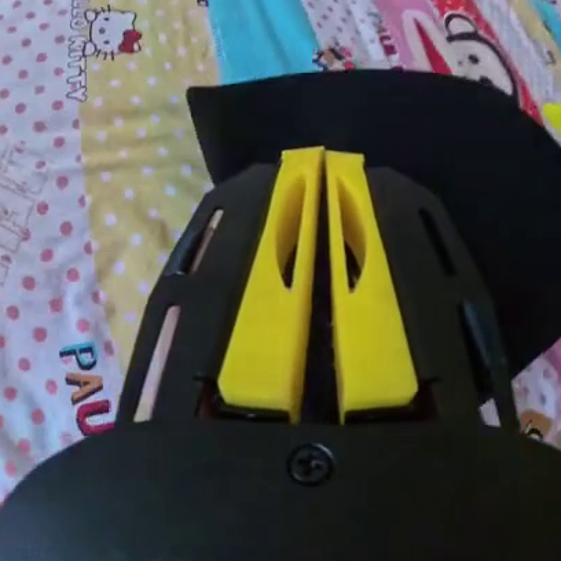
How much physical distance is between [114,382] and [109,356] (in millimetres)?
16

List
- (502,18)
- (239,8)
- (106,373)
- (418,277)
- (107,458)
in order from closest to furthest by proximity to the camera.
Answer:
(107,458)
(418,277)
(106,373)
(239,8)
(502,18)

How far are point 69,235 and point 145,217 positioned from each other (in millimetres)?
50

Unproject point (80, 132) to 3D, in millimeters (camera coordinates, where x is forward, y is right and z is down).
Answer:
(238, -141, -92)

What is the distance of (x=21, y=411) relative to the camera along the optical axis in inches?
8.04

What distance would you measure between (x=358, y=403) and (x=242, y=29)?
1.125ft

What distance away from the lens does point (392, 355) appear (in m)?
0.073

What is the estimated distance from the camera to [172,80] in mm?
268

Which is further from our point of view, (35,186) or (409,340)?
(35,186)

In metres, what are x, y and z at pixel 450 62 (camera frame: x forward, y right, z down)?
(0.392, 0.208, -0.257)

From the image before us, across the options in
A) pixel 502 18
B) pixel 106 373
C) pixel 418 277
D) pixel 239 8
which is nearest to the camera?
pixel 418 277

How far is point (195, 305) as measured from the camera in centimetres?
8.2

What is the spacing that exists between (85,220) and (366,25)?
357 mm

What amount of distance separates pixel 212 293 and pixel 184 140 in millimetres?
213

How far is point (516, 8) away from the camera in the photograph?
0.484 m

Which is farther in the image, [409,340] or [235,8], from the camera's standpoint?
[235,8]

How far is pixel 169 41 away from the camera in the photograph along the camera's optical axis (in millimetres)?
273

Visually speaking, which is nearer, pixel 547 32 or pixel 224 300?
pixel 224 300

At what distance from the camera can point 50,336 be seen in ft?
0.712

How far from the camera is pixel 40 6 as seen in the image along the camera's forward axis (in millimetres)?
237

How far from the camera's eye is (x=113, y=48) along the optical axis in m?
0.255

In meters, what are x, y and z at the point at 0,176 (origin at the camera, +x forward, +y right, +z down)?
(0.219, -0.188, -0.054)

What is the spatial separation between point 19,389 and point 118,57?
0.242m
